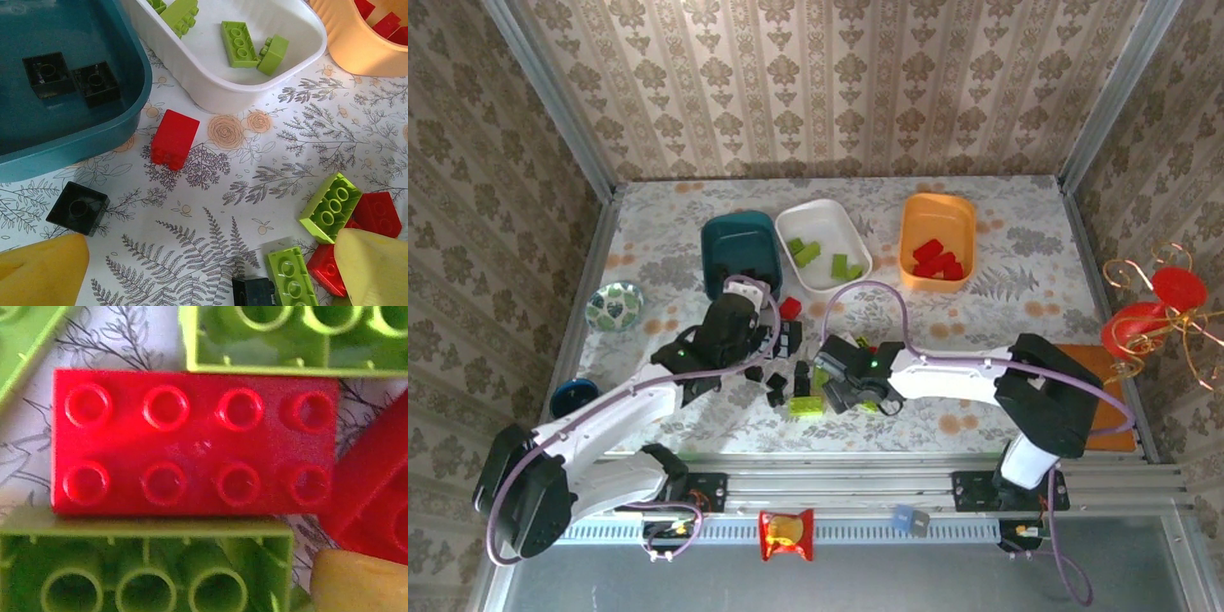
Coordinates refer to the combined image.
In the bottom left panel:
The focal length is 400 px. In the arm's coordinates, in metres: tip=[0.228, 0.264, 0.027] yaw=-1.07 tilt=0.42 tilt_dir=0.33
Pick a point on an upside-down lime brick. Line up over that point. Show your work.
Upside-down lime brick: at (144, 594)
Spot straight below the gripper: (151, 572)
Error right in the image ≈ -0.002 m
Error up in the image ≈ -0.005 m
Image right, in the arm's axes = (cos(yaw), sin(yaw)) = (cos(-1.07), sin(-1.07)) = (0.480, -0.877)
Image up, in the arm's axes = (-sin(yaw), cos(yaw)) = (0.877, 0.480)
Move = error right × image right + error up × image up = -0.002 × (0.480, -0.877) + (-0.005) × (0.877, 0.480) = (-0.005, -0.001) m
Goal = tip + move = (0.228, 0.264) + (-0.005, -0.001) = (0.223, 0.263) m
Length of the move = √((-0.005)² + (-0.001)²) = 0.005 m
Lined up before the move (within 0.02 m)? 0.005 < 0.02, so yes
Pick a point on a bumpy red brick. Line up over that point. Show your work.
Bumpy red brick: at (193, 442)
Spot straight below the gripper: (151, 572)
Error right in the image ≈ 0.010 m
Error up in the image ≈ 0.030 m
Image right, in the arm's axes = (cos(yaw), sin(yaw)) = (cos(-1.07), sin(-1.07)) = (0.480, -0.877)
Image up, in the arm's axes = (-sin(yaw), cos(yaw)) = (0.877, 0.480)
Move = error right × image right + error up × image up = 0.010 × (0.480, -0.877) + 0.030 × (0.877, 0.480) = (0.031, 0.006) m
Goal = tip + move = (0.228, 0.264) + (0.031, 0.006) = (0.259, 0.270) m
Length of the move = √(0.031² + 0.006²) = 0.032 m
Lined up before the move (within 0.02 m)? 0.032 ≥ 0.02, so no
